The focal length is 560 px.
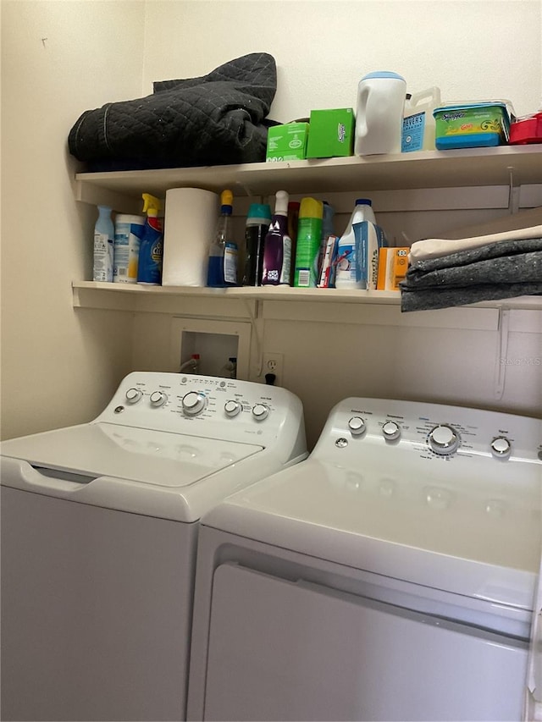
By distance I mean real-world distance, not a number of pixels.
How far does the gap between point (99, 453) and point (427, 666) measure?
2.62ft

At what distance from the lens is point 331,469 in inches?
48.9

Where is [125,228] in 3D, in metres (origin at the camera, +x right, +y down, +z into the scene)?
(-0.42, -0.38, 1.62)

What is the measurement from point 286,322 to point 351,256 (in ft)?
1.31

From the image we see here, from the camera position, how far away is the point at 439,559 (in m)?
0.80

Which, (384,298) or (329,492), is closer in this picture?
(329,492)

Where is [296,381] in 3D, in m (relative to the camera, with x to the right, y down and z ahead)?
(0.08, 0.06, 1.69)

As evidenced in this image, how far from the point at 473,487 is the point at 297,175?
855mm

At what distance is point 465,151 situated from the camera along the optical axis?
1206 millimetres

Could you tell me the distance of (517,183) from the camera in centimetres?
140

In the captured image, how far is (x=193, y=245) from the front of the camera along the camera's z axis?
151 centimetres

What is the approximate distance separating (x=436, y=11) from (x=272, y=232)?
2.48 feet

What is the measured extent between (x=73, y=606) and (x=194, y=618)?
0.85 ft

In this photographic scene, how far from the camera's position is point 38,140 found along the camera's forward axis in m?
1.45

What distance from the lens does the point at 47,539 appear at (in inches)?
42.9

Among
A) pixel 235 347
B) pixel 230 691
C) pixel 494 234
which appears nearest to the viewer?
pixel 230 691

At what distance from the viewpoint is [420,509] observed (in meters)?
0.99

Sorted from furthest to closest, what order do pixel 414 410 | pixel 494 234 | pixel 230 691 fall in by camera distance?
pixel 414 410 → pixel 494 234 → pixel 230 691

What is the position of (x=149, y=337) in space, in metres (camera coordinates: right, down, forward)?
(-0.41, -0.08, 1.89)

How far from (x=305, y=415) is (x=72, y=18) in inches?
50.0

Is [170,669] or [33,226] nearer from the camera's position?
[170,669]

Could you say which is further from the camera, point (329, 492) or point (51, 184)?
point (51, 184)

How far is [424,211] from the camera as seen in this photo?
60.0 inches
